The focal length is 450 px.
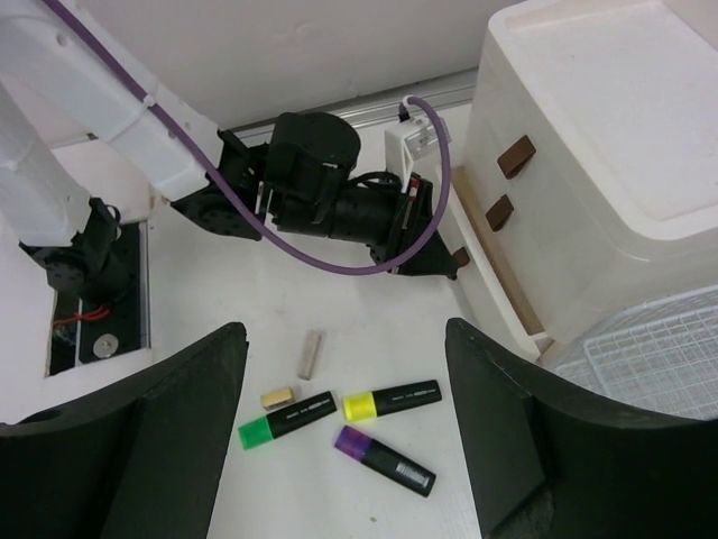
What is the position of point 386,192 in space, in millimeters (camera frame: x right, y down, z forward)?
(24, -76, 422)

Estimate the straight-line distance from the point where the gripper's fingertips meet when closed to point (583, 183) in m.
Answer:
0.239

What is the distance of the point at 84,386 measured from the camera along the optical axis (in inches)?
19.99

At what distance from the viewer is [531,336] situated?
435 mm

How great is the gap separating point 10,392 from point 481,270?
21.85 inches

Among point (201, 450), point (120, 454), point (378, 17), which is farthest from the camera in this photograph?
point (378, 17)

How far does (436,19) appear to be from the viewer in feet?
2.394

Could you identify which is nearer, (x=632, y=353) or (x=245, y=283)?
(x=632, y=353)

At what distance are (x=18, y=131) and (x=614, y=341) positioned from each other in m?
0.609

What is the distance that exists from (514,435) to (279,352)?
17.94 inches

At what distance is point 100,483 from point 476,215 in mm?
484

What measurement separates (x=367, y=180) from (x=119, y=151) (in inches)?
8.18

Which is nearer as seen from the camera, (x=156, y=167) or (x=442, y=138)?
(x=156, y=167)

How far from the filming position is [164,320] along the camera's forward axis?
547 mm

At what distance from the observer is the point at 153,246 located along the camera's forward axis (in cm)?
60.6

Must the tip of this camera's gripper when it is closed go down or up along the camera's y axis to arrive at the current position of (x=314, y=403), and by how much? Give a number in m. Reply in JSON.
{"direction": "down", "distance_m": 0.120}

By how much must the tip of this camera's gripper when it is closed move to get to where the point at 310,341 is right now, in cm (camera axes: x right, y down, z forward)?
(-5.4, 6.2, 37.1)

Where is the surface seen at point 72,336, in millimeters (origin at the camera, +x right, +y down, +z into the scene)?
(-357, 78, 542)

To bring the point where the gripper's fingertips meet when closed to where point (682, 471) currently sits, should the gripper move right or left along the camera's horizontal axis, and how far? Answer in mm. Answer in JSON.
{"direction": "right", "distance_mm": 38}

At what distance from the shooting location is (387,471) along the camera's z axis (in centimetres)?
43.5

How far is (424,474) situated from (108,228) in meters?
0.427

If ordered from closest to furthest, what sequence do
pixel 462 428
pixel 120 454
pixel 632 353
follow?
pixel 120 454 < pixel 462 428 < pixel 632 353

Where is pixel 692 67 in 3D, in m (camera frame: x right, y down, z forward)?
(0.277, -0.171, 0.367)

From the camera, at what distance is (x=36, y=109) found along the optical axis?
0.669 m

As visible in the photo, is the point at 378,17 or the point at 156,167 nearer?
the point at 156,167

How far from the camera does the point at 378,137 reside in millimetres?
693

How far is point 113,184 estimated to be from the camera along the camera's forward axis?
2.178ft
